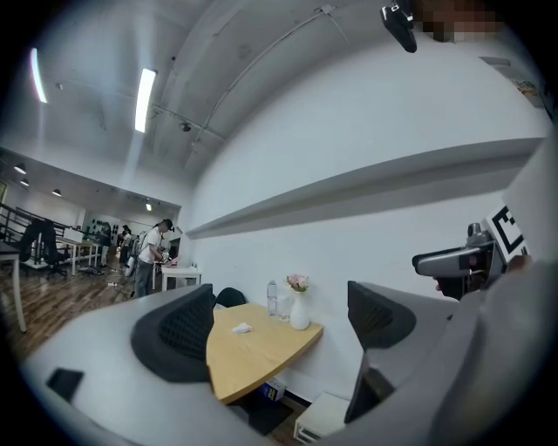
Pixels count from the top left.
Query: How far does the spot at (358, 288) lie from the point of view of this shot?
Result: 7.0 cm
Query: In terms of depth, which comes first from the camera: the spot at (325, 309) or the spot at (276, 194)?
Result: the spot at (325, 309)
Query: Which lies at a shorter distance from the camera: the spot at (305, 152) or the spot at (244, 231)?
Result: the spot at (305, 152)
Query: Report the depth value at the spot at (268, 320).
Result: 66.5 cm
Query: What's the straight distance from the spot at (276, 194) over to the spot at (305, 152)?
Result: 30.3 cm
